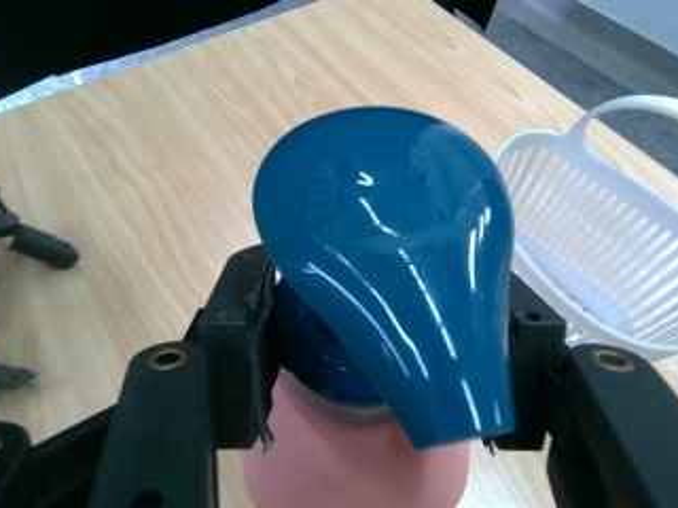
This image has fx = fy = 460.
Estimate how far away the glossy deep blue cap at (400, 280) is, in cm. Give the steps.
True size ≈ 3.3 cm
Endpoints: (333, 333), (506, 197)
Size in the image = √((506 − 333)² + (333 − 197)²) = 220 px
Distance = focal length × true size ÷ size in the image = 460 × 3.3 ÷ 220 = 6.9 cm
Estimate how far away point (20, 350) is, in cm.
29.8
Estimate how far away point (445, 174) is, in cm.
6.8
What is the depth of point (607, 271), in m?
0.30
